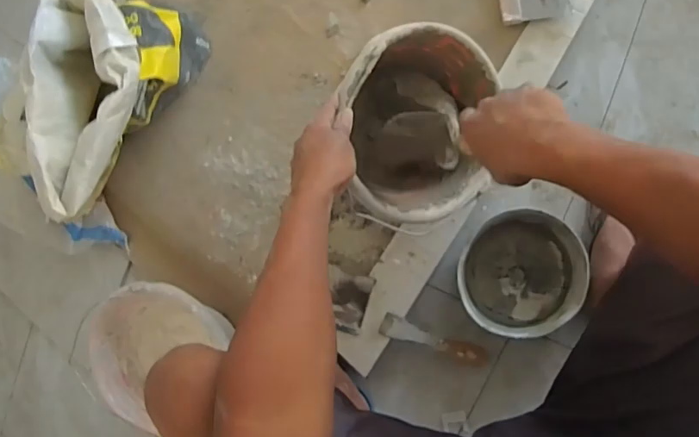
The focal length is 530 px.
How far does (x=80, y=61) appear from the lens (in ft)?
2.386

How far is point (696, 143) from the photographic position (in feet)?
2.454

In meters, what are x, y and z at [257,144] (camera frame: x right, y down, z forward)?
(-0.152, -0.116, 0.853)

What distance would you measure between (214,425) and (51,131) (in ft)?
1.599

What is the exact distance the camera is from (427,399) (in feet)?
2.618

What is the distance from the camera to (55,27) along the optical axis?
0.663m

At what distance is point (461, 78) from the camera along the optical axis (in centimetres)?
69.7

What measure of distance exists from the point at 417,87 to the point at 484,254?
27.2cm

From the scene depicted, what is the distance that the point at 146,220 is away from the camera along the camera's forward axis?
0.879m

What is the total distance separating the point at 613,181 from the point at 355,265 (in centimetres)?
50.5

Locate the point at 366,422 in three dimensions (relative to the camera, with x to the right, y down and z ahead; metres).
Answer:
(0.011, 0.196, 0.483)

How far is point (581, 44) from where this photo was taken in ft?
2.596

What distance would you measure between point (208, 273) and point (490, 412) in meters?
0.499

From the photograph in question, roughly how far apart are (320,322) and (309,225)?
0.093m

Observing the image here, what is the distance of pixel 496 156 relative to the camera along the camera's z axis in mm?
406

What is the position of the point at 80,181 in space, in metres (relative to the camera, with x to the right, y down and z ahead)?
(-0.339, -0.032, 0.604)

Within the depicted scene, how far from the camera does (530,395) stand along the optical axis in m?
0.758
